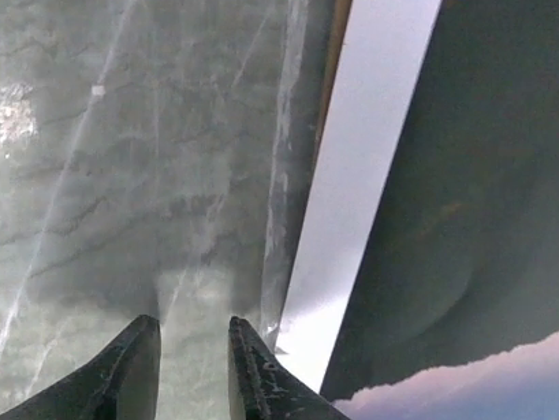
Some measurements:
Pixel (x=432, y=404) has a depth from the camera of 19.1 cm.
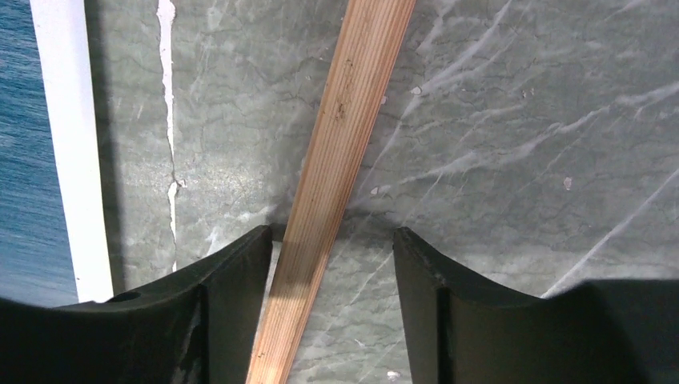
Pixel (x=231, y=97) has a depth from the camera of 13.0 cm.
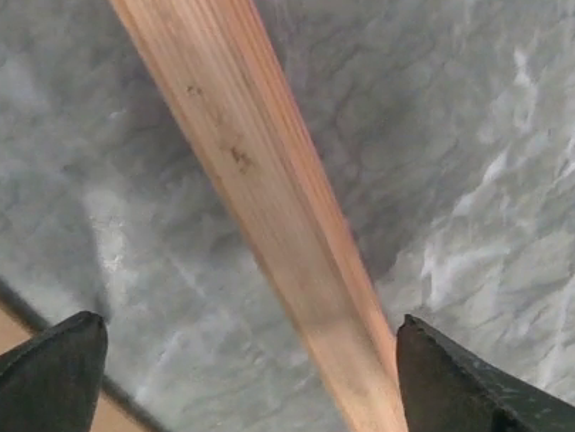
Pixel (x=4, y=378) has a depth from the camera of 9.6 cm.
